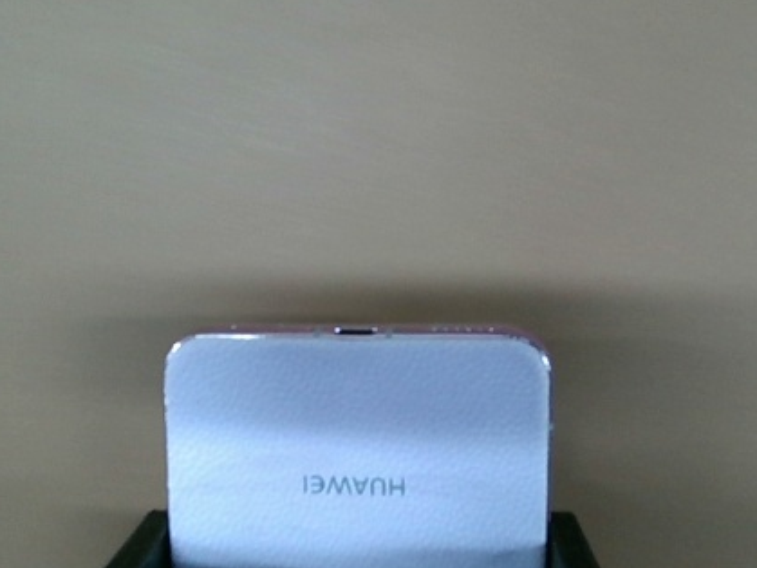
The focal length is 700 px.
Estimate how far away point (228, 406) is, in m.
0.132
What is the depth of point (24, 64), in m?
0.166
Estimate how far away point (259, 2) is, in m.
0.167
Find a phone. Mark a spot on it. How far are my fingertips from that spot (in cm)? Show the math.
Where the fingertips would meet: at (361, 537), depth ~ 16.4 cm
Phone: at (356, 471), depth ~ 13.2 cm
Ahead = object depth - fingertip depth = 13.2 - 16.4 = -3.2 cm
Right of the fingertips ~ 0.1 cm
Down from the fingertips ~ -2.5 cm
Distance = sqrt(ahead**2 + right**2 + down**2) = sqrt((-3.2)**2 + 0.1**2 + (-2.5)**2) = 4.1 cm
